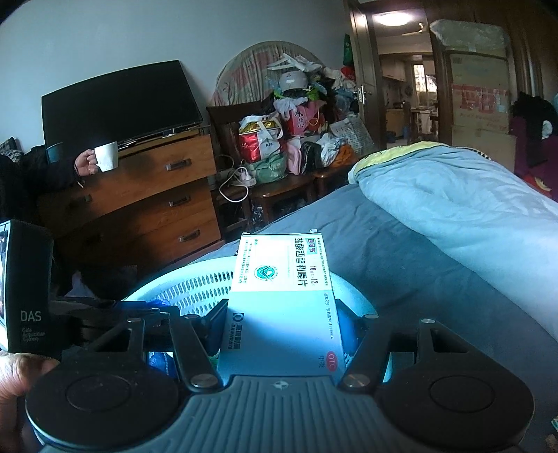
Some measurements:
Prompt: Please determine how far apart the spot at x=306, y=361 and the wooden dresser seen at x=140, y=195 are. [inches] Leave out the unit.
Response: 41

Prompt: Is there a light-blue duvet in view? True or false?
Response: true

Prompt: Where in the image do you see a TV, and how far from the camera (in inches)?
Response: x=115, y=105, 40 in

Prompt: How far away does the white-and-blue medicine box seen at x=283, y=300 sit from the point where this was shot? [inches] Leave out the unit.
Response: 5

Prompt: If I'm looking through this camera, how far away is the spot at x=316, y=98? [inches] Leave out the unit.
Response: 62

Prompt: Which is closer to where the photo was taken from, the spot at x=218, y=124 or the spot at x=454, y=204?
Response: spot at x=454, y=204

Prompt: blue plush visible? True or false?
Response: false

